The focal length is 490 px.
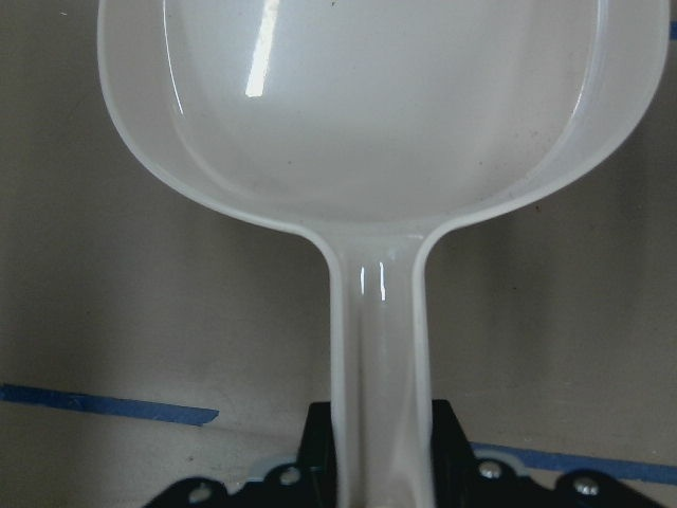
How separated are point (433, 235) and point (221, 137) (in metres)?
0.119

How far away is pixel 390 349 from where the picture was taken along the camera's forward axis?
0.158m

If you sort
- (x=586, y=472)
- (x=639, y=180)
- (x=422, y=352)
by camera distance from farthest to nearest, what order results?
(x=639, y=180) → (x=422, y=352) → (x=586, y=472)

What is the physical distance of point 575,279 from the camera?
0.868ft

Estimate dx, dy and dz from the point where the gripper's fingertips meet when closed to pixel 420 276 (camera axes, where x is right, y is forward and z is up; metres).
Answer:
(0.015, 0.002, 0.050)

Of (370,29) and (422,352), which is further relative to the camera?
(370,29)

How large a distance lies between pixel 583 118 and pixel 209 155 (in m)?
0.166

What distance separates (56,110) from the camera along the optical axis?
0.937 feet

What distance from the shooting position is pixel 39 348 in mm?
286

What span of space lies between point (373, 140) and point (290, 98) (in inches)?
1.78

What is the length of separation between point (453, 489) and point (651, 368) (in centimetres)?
19.7

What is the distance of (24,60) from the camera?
0.287 meters

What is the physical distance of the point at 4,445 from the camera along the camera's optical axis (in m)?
0.287

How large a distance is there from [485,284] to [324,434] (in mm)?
159

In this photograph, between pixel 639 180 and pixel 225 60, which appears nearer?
pixel 225 60

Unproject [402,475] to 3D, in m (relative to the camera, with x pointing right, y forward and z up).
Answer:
(0.019, 0.149, -0.067)

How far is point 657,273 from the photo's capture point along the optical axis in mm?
262

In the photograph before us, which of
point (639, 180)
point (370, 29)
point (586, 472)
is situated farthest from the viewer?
point (639, 180)

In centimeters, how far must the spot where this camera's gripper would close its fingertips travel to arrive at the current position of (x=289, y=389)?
12.4

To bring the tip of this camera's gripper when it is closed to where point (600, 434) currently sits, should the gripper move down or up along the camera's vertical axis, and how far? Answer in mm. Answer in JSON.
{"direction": "down", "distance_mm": 39}

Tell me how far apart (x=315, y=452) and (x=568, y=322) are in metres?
0.190

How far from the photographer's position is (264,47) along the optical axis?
240mm

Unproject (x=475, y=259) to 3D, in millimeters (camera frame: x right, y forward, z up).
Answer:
(73, 268, -3)

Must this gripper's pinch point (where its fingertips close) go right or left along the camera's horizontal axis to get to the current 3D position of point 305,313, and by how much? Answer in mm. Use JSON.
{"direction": "left", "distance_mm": 32}

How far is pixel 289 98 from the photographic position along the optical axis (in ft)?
0.782

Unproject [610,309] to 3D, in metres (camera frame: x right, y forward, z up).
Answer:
(0.145, 0.263, -0.030)

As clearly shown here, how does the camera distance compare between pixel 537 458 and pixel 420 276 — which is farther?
pixel 537 458
